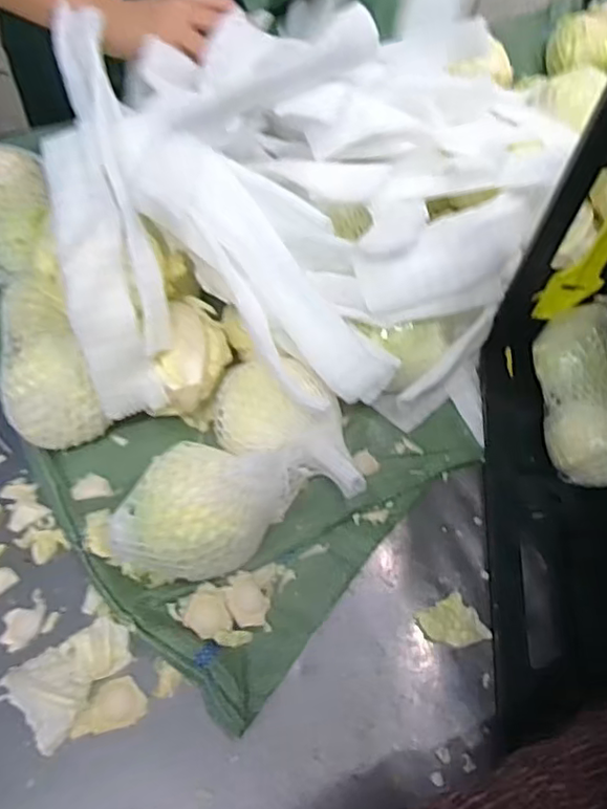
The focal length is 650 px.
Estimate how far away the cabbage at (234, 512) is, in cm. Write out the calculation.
Endpoints: (114, 564), (321, 433)
Physical span ~ 22.4 cm
Apparent span = sqrt((321 - 114)**2 + (564 - 433)**2) = 245 px
Distance = focal length * physical span / apparent span = 650 * 22.4 / 245 = 59.4 cm
